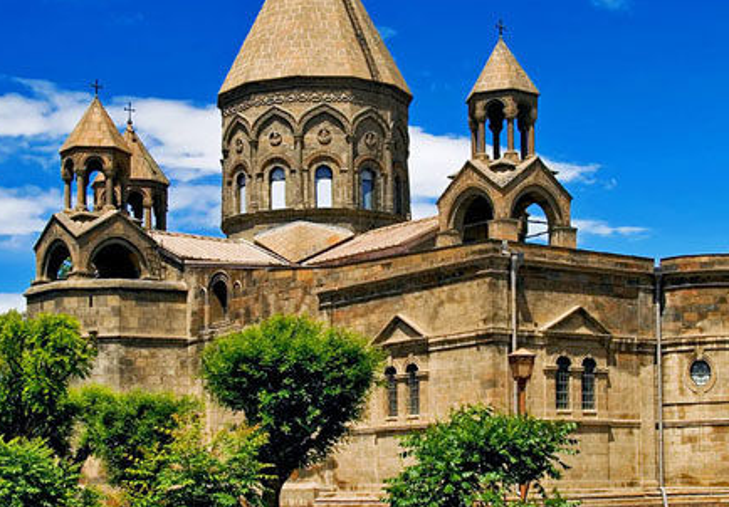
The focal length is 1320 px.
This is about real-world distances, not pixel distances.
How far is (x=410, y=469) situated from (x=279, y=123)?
33503 mm

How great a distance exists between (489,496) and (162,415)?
19.3 m

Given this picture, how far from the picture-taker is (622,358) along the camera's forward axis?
38077 mm

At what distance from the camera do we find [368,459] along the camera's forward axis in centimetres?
3889

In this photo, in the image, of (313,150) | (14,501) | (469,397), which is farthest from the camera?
(313,150)

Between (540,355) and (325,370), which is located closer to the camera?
(325,370)

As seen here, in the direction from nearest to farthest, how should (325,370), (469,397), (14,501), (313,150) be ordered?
1. (14,501)
2. (325,370)
3. (469,397)
4. (313,150)

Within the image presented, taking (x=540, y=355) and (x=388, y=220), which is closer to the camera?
(x=540, y=355)

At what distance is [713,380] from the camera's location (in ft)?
124

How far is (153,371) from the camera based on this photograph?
47.3 m

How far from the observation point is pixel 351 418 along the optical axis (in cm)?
2891

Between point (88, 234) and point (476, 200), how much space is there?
14479 mm

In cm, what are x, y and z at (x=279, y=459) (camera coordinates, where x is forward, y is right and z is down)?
(2787, -179, 434)

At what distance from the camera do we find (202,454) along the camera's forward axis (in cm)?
2187

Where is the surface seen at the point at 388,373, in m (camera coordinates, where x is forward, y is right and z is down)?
(38.76, 0.71, 3.52)

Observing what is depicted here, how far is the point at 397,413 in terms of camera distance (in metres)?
38.4

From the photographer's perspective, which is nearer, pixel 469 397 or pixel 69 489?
pixel 69 489

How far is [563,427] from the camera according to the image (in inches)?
756

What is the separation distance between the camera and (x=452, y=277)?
36805 mm

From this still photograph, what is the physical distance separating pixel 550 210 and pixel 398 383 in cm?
800

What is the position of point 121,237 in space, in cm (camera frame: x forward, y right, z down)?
(4835, -890, -59)

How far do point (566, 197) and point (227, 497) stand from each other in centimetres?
2321

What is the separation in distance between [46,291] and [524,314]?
1962cm
